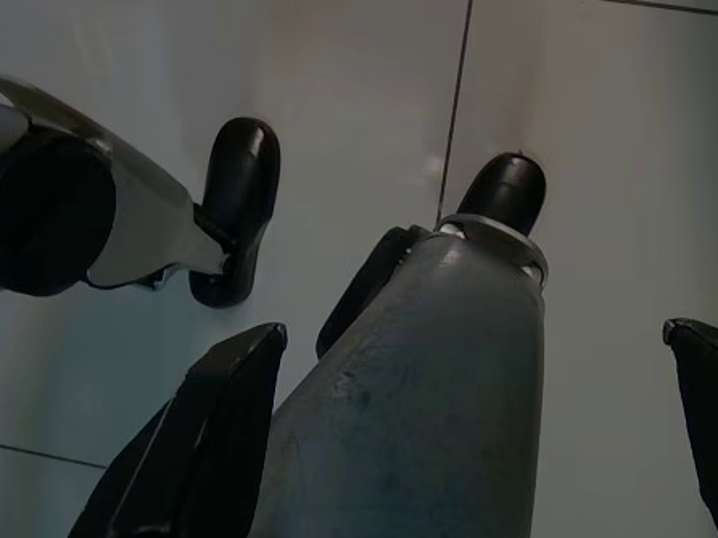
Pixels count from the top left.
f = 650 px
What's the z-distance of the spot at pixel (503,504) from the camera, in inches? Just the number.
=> 5
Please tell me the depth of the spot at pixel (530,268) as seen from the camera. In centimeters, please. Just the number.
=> 25
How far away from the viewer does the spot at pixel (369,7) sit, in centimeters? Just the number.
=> 57
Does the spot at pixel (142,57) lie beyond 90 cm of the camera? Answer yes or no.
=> no
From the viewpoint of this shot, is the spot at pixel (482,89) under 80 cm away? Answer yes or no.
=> yes
